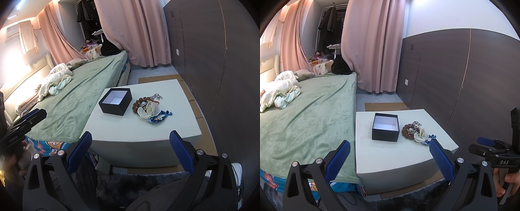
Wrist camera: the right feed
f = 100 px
Tell me if the point at column 313, row 109 is beyond 100 cm from the camera.
no
camera-to-green blanket near column 308, row 113 minus camera-to-white low table near column 398, row 156? Roughly is fine.
Close to 13 cm.
Report the depth value at the open black box near column 385, row 127. Roughly is fine.
Roughly 47 cm from the viewpoint.
